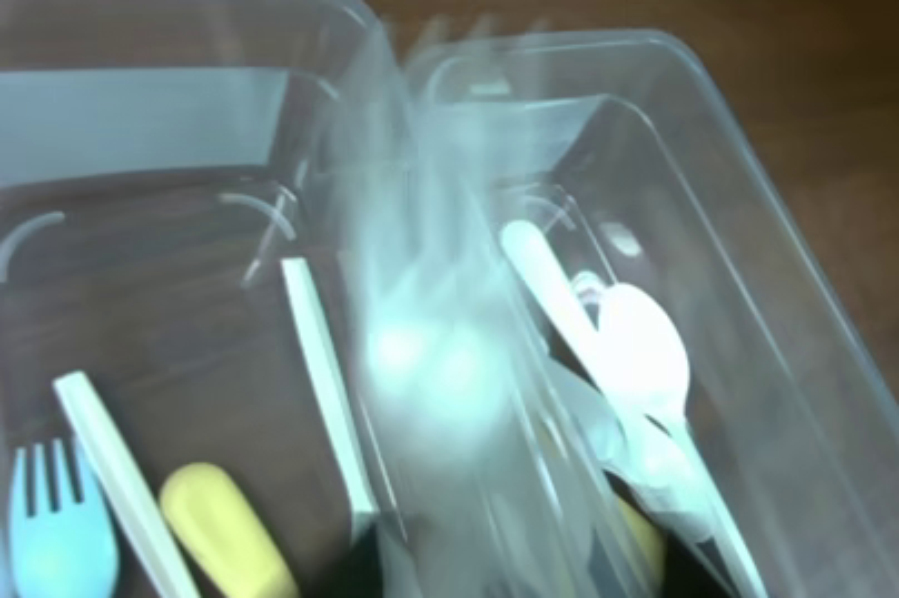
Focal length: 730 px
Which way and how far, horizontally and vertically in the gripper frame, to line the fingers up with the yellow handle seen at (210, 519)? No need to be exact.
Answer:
Left: 10 cm, down: 10 cm
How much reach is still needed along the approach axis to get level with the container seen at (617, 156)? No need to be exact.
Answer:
25 cm
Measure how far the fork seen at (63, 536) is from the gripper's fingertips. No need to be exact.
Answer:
19 cm
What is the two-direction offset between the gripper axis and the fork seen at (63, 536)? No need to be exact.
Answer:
Left: 14 cm, down: 9 cm
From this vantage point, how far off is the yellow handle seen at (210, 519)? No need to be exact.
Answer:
23 cm
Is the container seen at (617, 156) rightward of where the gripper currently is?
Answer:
Yes
